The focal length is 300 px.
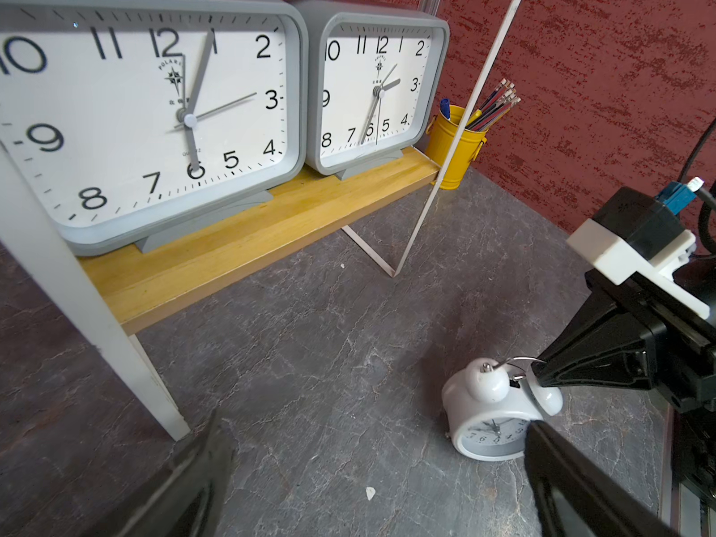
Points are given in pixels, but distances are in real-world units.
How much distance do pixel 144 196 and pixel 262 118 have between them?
0.077m

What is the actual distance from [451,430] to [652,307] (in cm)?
18.3

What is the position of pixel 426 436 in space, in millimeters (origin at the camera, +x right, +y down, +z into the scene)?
(70, 157, 299)

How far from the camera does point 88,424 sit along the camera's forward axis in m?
0.255

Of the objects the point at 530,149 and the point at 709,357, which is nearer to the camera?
the point at 709,357

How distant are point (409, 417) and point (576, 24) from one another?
68.5cm

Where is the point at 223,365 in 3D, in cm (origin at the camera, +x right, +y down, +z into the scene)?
(-12.9, 8.8, 30.3)

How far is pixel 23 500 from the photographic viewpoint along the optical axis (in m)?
0.222

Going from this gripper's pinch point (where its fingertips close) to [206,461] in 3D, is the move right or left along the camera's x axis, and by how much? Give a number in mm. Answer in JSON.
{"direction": "left", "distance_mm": 47}

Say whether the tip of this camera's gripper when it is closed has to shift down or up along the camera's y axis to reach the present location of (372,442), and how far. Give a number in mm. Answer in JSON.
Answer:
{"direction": "down", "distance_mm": 105}

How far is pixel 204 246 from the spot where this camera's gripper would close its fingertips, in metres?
0.144

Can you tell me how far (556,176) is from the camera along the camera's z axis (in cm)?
63.6

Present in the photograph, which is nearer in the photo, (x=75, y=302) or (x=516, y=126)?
(x=75, y=302)

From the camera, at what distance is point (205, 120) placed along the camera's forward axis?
0.545 ft

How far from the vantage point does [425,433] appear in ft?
0.987

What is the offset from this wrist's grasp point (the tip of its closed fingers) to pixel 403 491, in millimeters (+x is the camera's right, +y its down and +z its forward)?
(35, 135, 171)

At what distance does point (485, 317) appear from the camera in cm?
41.1

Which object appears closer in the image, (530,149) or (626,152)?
(626,152)

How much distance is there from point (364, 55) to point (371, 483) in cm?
32.2

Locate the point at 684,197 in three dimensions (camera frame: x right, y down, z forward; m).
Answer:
(0.185, -0.037, 0.158)

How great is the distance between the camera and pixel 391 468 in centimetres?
27.6

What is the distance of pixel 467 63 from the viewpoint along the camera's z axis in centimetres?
67.2

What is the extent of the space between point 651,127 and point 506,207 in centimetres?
26.5

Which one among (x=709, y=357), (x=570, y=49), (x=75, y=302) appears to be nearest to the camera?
(x=75, y=302)

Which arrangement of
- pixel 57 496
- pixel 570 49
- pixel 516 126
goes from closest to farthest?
pixel 57 496
pixel 570 49
pixel 516 126

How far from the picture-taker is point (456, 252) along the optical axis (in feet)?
1.589

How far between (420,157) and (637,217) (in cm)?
19.6
